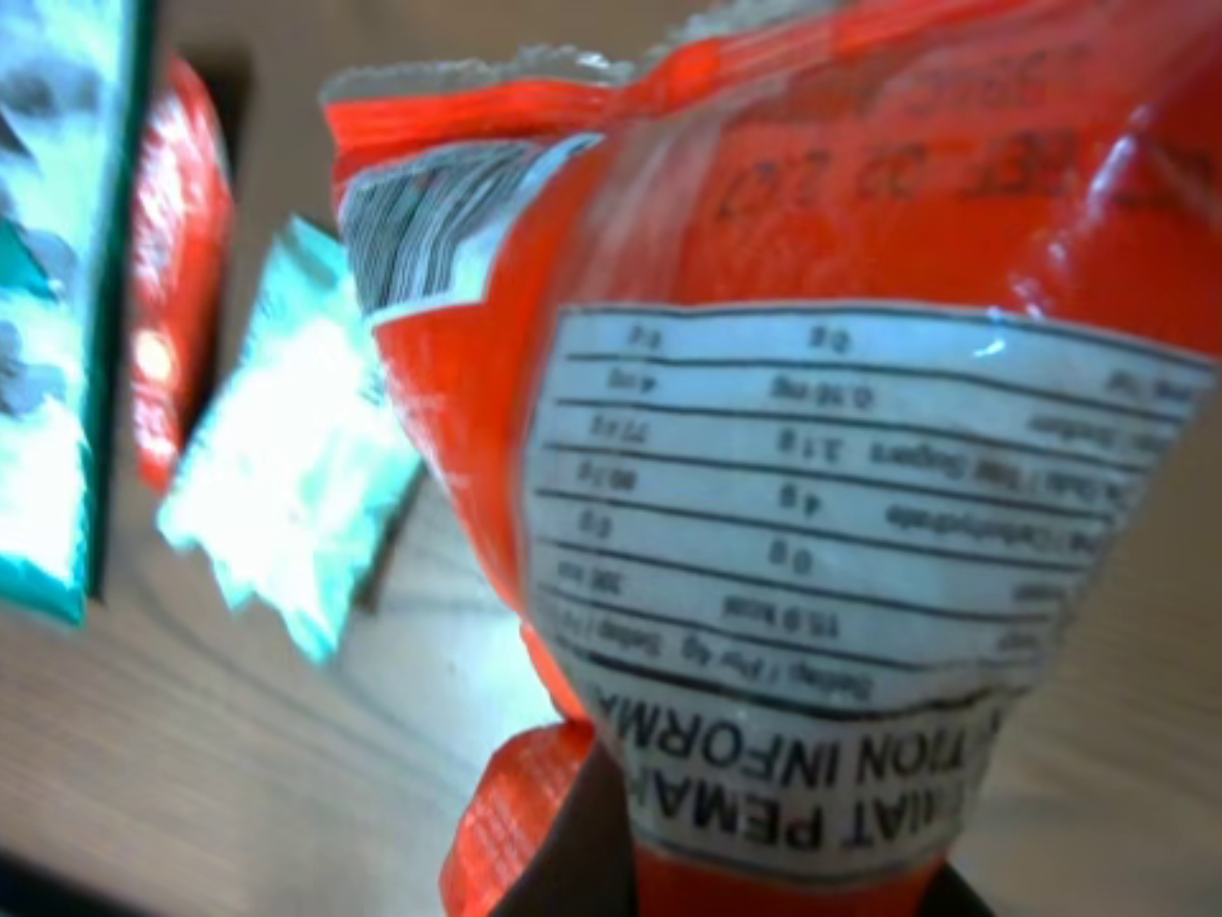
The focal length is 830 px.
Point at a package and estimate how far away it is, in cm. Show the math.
Pixel: (299, 467)
Endpoints: (215, 400), (409, 484)
Span in the image = sqrt((409 - 215)**2 + (484 - 400)**2) = 211 px
Physical span ~ 7.0 cm
Distance from the camera = focal length * physical span / span in the image = 830 * 7.0 / 211 = 27.5 cm
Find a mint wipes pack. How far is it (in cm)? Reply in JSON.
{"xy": [26, 64], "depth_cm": 28.0}
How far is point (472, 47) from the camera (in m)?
0.27
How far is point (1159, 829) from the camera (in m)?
0.27
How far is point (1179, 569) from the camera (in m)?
0.25
